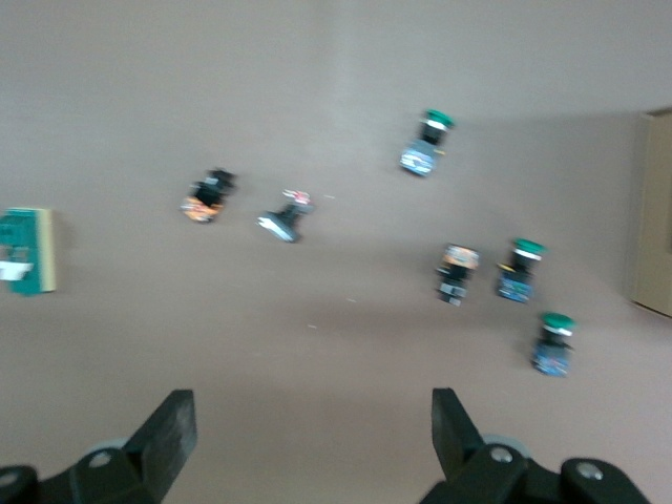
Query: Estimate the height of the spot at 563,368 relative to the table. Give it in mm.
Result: 28
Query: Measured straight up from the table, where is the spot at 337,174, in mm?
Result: 0
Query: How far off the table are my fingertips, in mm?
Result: 399
